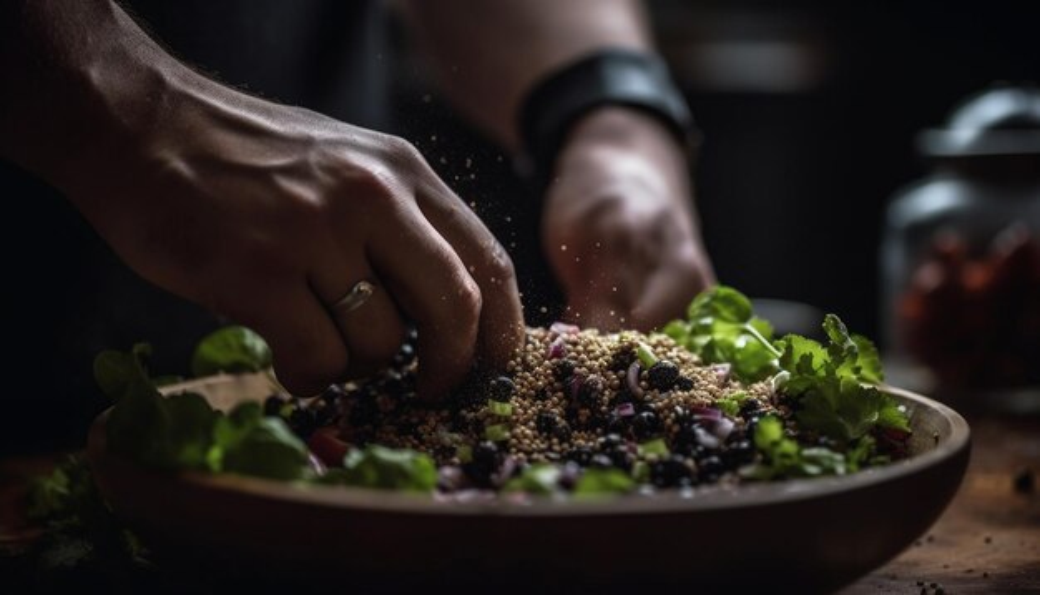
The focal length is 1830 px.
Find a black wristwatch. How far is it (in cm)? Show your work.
Location: (593, 93)
Edge pixels: (520, 125), (673, 82)
Span in pixels = √((673 - 520)² + (125 - 82)²) = 159 px
Physical span ≈ 6.5 cm
Distance = focal length × physical span / span in pixels = 1830 × 6.5 / 159 = 74.8 cm
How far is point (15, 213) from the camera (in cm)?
65.6
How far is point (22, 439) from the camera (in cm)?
65.0
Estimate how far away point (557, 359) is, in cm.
49.3
